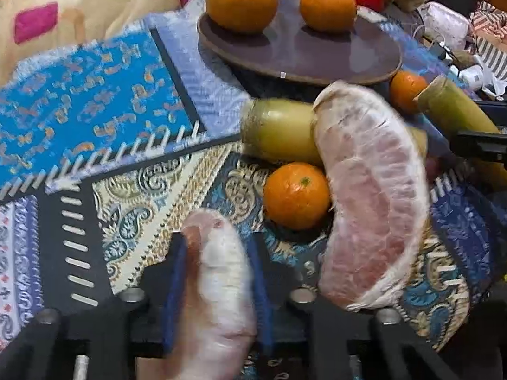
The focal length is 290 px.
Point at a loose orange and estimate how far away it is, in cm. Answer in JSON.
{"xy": [296, 196], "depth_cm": 12.6}
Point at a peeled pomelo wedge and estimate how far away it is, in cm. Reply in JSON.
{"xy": [374, 195], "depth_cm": 11.4}
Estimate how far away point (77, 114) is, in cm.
20.0
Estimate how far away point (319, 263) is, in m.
0.129
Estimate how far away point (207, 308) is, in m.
0.092
